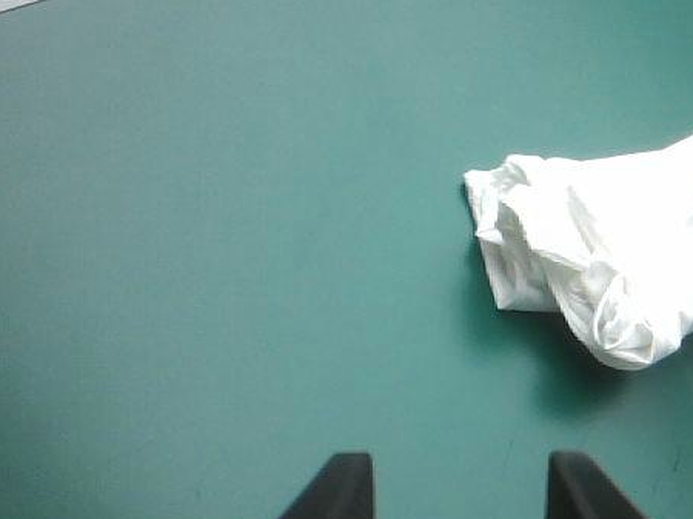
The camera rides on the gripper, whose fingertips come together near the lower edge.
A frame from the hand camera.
the cloth at (641, 244) sideways correction: 11.7 cm right
approach-axis distance from the jaw tips to the cloth at (641, 244): 36.0 cm
